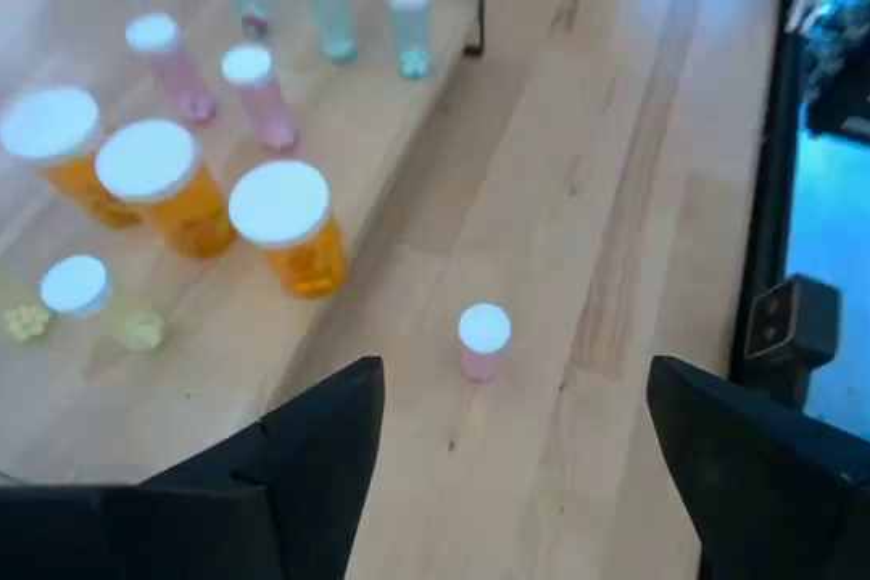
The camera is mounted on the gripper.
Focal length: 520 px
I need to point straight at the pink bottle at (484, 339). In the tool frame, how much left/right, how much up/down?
0.1cm to the left, 5.5cm down
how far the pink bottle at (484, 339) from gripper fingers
15.4cm
